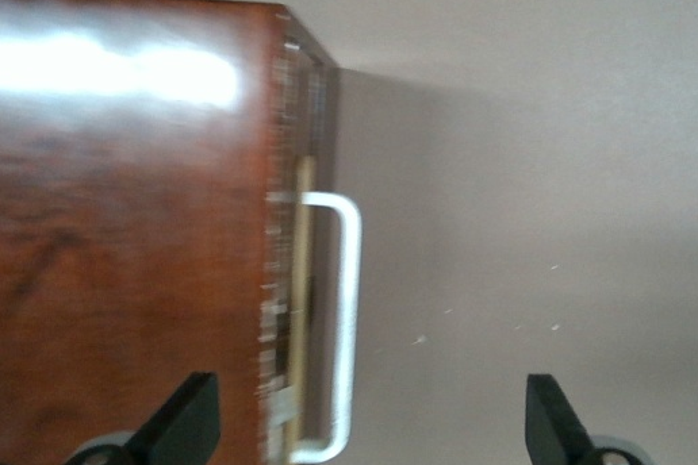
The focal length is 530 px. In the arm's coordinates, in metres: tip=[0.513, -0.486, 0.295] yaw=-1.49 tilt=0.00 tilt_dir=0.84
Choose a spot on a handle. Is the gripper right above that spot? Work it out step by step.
Handle: pixel (345, 333)
Where the gripper would land: (394, 244)
Error right in the picture ≈ -0.026 m
Error up in the picture ≈ -0.029 m
Picture right, in the arm's axes = (cos(yaw), sin(yaw)) = (cos(-1.49), sin(-1.49)) = (0.081, -0.997)
Picture up, in the arm's axes = (-sin(yaw), cos(yaw)) = (0.997, 0.081)
Move = error right × picture right + error up × picture up = -0.026 × (0.081, -0.997) + (-0.029) × (0.997, 0.081) = (-0.031, 0.024) m
New position = tip + move = (0.513, -0.486) + (-0.031, 0.024) = (0.482, -0.462) m
Distance to move = √((-0.031)² + 0.024²) = 0.039 m
Lined up (within 0.02 m)? 0.039 ≥ 0.02, so no
